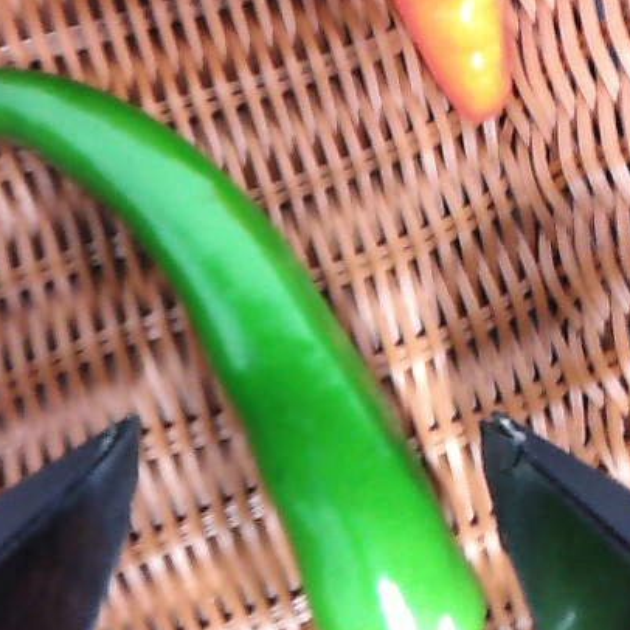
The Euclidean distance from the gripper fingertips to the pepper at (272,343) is 20 mm.
